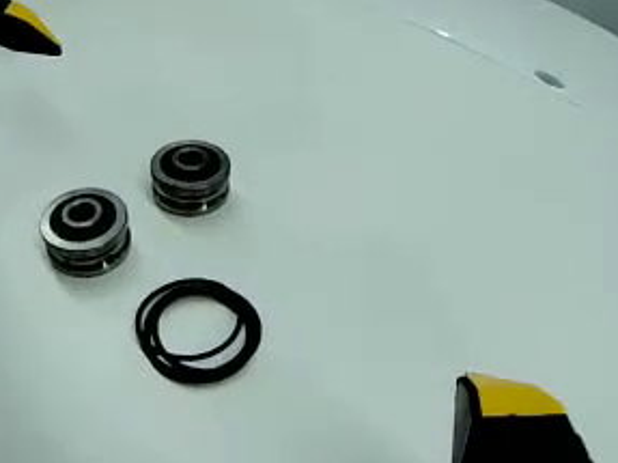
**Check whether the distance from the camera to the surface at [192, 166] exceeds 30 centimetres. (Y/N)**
N.

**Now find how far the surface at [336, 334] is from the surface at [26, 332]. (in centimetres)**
Approximately 12.7 centimetres.

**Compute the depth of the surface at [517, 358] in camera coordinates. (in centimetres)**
Maybe 19.3 centimetres.

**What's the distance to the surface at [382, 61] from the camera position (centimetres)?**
The surface at [382, 61] sits about 39.6 centimetres away.

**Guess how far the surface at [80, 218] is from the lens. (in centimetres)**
18.2 centimetres or so.

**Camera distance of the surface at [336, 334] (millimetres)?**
I'd say 188 millimetres.

